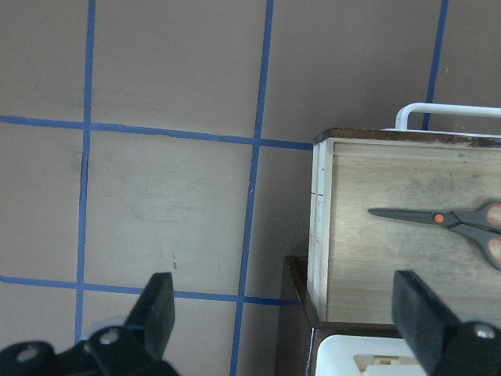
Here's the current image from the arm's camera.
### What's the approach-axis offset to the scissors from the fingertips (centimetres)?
25.7 cm

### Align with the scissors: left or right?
right

